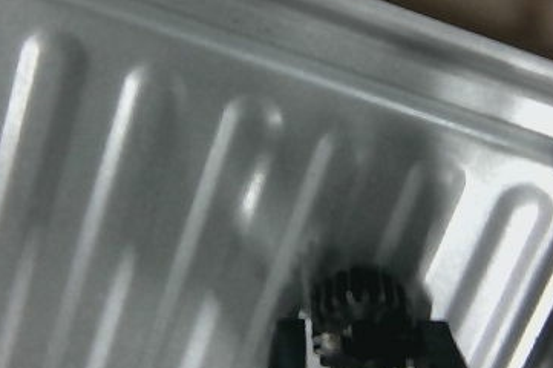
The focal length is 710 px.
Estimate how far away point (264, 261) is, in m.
0.15
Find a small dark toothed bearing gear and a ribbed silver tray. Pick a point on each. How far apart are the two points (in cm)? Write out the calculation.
Small dark toothed bearing gear: pixel (359, 307), depth ≈ 14.3 cm
Ribbed silver tray: pixel (104, 128), depth ≈ 14.2 cm
Difference in the image plane ≈ 6.3 cm
Depth difference = 14.3 − 14.2 = 0.1 cm
Total distance = √(difference in the image plane² + depth difference²) = √(6.3² + 0.1²) = 6.3 cm
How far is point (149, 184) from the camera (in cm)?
14.5
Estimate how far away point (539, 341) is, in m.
0.16
